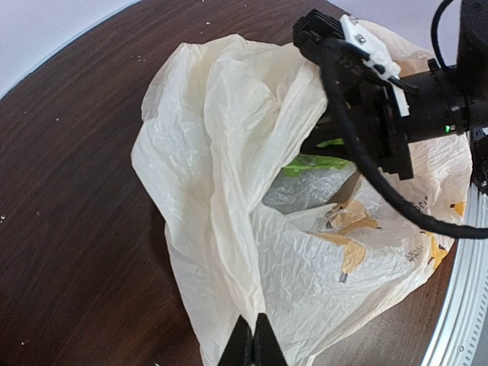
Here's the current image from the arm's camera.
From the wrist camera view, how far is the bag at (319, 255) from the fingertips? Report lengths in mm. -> 67 mm
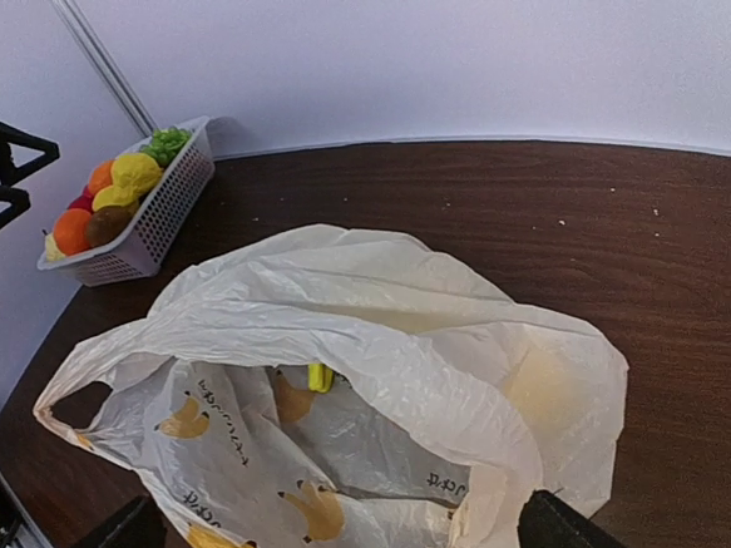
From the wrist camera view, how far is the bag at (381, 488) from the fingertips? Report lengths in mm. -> 237 mm
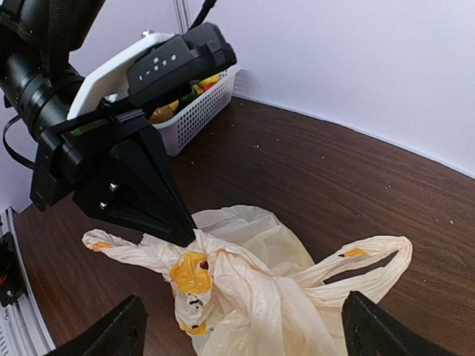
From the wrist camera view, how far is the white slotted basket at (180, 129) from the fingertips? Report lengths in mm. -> 447 mm
